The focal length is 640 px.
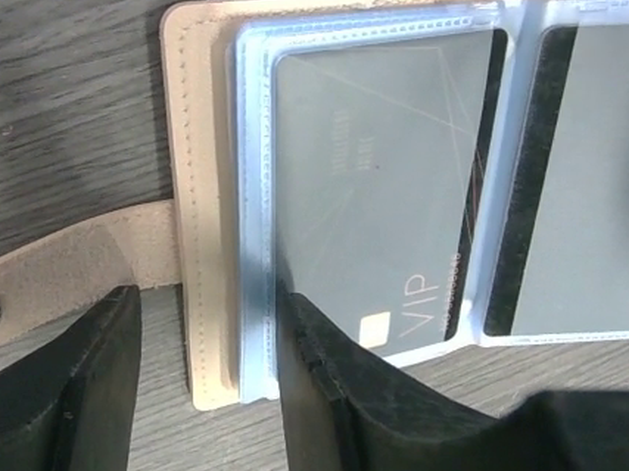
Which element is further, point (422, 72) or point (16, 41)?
point (422, 72)

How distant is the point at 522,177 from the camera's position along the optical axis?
16.6 centimetres

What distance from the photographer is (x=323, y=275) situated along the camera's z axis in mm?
159

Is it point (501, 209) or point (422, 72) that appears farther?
point (501, 209)

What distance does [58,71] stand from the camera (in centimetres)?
11.6

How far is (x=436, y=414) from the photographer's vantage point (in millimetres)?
79

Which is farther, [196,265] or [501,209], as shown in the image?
[501,209]

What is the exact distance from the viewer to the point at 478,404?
220mm

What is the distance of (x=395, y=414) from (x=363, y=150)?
78 mm

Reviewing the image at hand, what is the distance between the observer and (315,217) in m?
0.15

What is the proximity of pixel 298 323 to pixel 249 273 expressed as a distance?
0.107 ft

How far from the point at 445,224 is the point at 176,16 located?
0.09 metres

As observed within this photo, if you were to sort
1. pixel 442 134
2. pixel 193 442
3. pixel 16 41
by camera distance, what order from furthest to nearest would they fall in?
pixel 193 442, pixel 442 134, pixel 16 41

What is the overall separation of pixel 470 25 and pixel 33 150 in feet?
0.32

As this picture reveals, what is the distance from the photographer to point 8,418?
0.233ft

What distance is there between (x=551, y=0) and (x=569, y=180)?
0.05 meters

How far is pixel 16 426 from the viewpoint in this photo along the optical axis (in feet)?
0.21

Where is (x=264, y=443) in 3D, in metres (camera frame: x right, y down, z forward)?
(-0.015, 0.061, 0.188)

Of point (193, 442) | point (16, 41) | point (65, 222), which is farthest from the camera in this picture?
point (193, 442)

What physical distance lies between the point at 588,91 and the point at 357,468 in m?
0.12

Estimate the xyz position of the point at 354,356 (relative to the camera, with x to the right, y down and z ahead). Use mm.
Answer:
(6, 19, 103)

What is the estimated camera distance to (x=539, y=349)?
21.9 cm

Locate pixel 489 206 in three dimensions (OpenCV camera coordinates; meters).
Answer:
(0.044, -0.007, 0.170)
